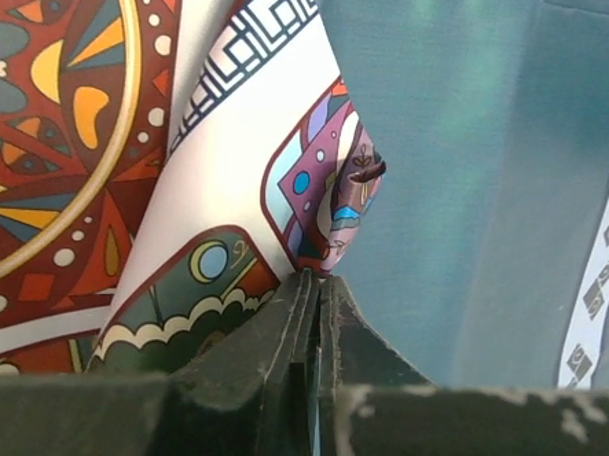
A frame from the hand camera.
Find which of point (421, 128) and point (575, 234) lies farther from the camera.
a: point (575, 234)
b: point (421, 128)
a
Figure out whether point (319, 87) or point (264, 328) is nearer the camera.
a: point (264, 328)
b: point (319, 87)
a
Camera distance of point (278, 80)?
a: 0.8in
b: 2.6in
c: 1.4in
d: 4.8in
d
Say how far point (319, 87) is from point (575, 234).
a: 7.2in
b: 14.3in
a
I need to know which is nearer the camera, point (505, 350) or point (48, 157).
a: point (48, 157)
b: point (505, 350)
a
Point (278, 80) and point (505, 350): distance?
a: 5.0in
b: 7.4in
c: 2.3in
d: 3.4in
b
